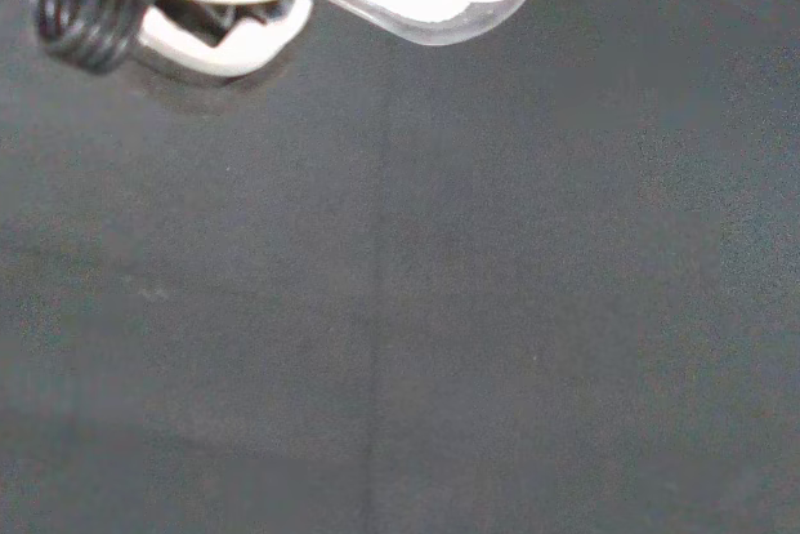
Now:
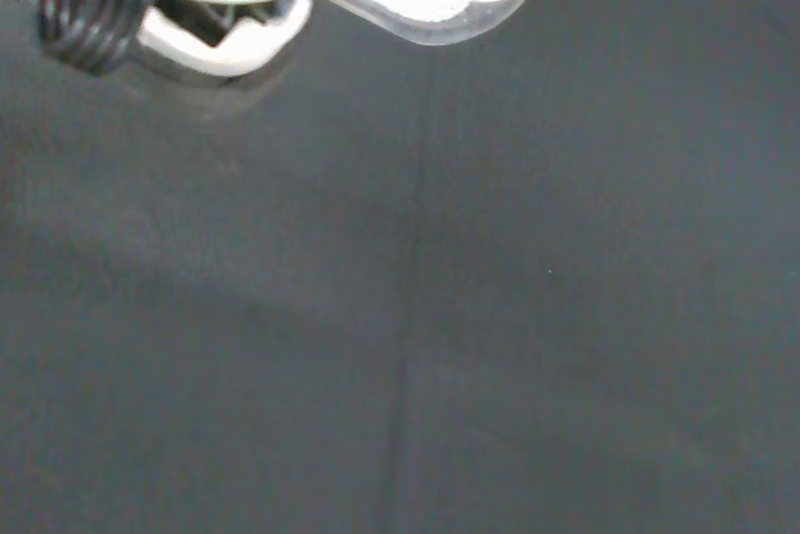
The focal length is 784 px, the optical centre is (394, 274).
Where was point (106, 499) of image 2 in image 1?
out of view
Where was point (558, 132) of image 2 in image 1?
[534, 198]
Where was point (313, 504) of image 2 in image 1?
out of view
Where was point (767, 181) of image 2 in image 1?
[781, 217]
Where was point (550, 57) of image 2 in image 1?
[520, 117]
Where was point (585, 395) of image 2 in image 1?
[583, 496]
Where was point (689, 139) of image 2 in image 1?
[687, 184]
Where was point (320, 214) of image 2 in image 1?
[261, 331]
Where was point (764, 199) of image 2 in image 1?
[779, 238]
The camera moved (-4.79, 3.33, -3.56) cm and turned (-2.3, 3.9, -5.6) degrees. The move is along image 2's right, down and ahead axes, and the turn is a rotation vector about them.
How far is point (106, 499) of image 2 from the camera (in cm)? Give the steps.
Match in image 1: out of view, so can't triangulate
Depth ~ 28.7 cm
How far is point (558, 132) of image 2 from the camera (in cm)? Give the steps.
Match in image 1: (534, 198)
Lens distortion: small
Corrected for the turn = (534, 198) rotated by (2.3, -3.9, 5.6) degrees = (488, 178)
Disparity in x = 488 - 558 = -70 px
Pixels from centre = 488 - 394 = 94 px
Depth = (focal length * move right - pixels from centre * move ahead) / disparity = (784 * (-4.79) - 94 * (-3.56)) / (-70) = (-3755.36 - (-334.64)) / (-70) = -3420.72 / (-70) = 48.9 cm
